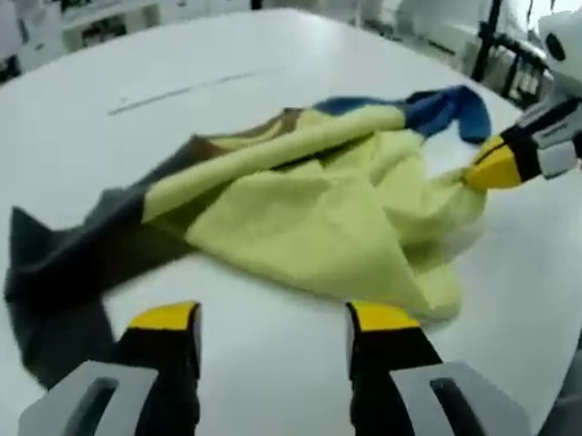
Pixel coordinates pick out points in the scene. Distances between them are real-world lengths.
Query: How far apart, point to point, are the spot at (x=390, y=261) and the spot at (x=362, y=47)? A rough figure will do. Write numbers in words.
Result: sixty-two centimetres
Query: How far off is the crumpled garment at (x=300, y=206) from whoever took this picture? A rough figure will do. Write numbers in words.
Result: twenty centimetres
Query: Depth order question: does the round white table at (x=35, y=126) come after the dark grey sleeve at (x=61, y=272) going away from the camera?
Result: yes
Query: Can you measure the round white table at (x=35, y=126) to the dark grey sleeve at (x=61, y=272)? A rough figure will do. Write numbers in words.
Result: thirty-six centimetres
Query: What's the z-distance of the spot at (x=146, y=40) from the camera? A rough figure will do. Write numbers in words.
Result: fifty-nine centimetres
